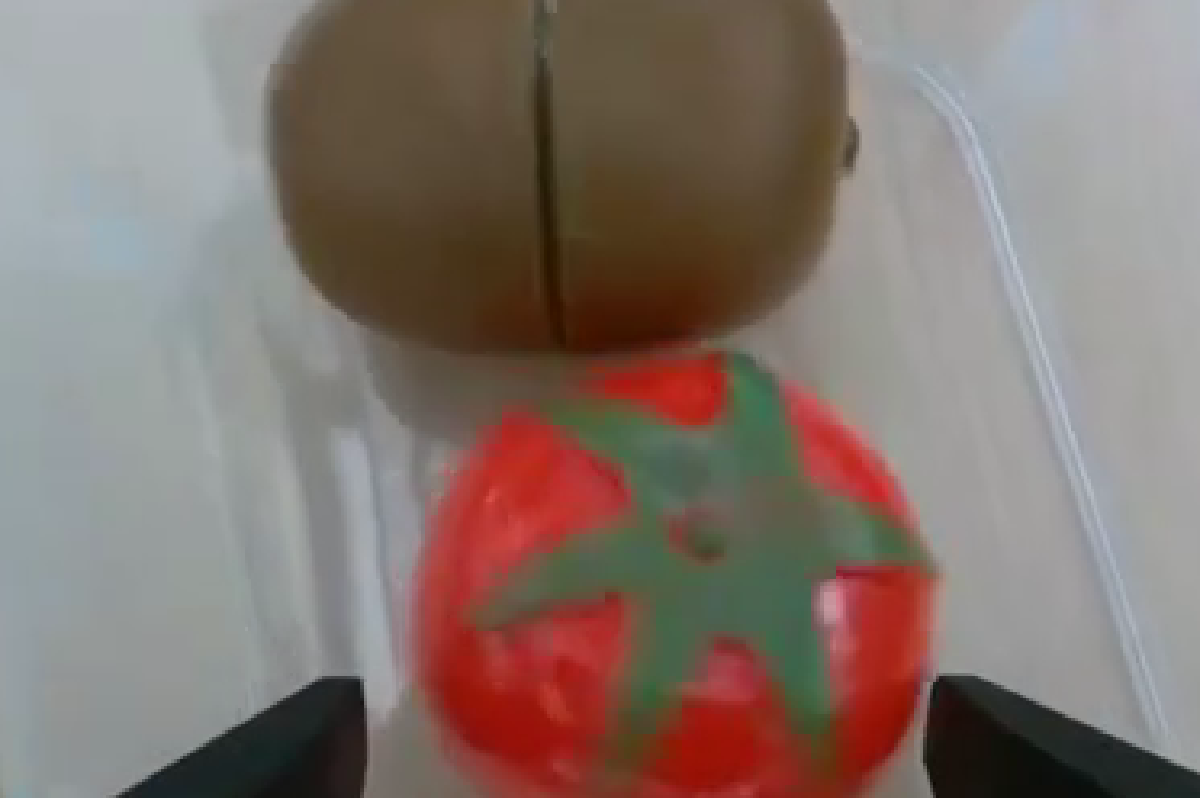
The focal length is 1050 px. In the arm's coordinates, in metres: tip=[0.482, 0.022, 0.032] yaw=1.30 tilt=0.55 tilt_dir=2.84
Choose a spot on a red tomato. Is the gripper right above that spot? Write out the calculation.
Red tomato: at (667, 606)
Where the gripper would land: (658, 732)
Gap right in the picture ≈ -0.001 m
Gap up in the picture ≈ 0.011 m
Picture right, in the arm's axes = (cos(yaw), sin(yaw)) = (cos(1.30), sin(1.30)) = (0.267, 0.964)
Picture up, in the arm's axes = (-sin(yaw), cos(yaw)) = (-0.964, 0.267)
Move = gap right × picture right + gap up × picture up = -0.001 × (0.267, 0.964) + 0.011 × (-0.964, 0.267) = (-0.011, 0.002) m
Target = tip + move = (0.482, 0.022) + (-0.011, 0.002) = (0.471, 0.024) m
Length of the move = √((-0.011)² + 0.002²) = 0.011 m
Lined up (within 0.02 m)? 0.011 < 0.02, so yes
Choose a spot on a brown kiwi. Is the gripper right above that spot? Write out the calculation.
Brown kiwi: at (561, 139)
Where the gripper would land: (658, 732)
Gap right in the picture ≈ -0.011 m
Gap up in the picture ≈ 0.057 m
Picture right, in the arm's axes = (cos(yaw), sin(yaw)) = (cos(1.30), sin(1.30)) = (0.267, 0.964)
Picture up, in the arm's axes = (-sin(yaw), cos(yaw)) = (-0.964, 0.267)
Move = gap right × picture right + gap up × picture up = -0.011 × (0.267, 0.964) + 0.057 × (-0.964, 0.267) = (-0.058, 0.005) m
Target = tip + move = (0.482, 0.022) + (-0.058, 0.005) = (0.424, 0.027) m
Length of the move = √((-0.058)² + 0.005²) = 0.058 m
Lined up (within 0.02 m)? 0.058 ≥ 0.02, so no
